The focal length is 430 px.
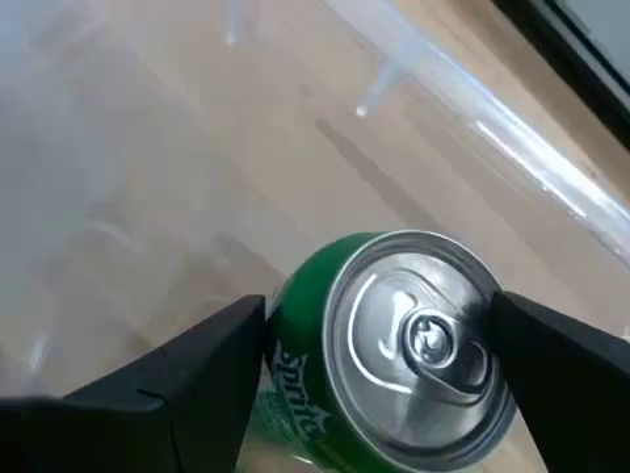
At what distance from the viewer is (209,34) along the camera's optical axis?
20.3 centimetres

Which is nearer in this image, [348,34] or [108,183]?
[108,183]

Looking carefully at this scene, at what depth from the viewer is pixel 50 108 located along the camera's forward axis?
0.624ft

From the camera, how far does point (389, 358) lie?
9.2cm

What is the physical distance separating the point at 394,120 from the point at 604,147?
0.127 metres

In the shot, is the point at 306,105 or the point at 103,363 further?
the point at 306,105

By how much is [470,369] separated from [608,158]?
0.204m

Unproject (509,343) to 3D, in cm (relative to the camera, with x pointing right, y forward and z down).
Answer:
(4.4, 9.2, 2.4)

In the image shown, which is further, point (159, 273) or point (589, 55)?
point (589, 55)

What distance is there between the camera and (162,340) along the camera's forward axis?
0.621 feet

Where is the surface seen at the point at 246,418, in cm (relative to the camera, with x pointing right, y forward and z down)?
(-1.4, 9.1, 3.9)

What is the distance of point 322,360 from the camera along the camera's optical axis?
0.285ft

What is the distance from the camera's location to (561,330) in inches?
3.04

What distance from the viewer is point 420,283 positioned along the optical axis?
0.327ft

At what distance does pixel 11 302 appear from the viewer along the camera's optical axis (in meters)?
0.182

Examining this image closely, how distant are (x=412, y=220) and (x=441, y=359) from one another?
123 millimetres

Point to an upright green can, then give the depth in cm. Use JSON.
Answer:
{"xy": [383, 348], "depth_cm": 9.2}

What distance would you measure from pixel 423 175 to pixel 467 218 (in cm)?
3.3
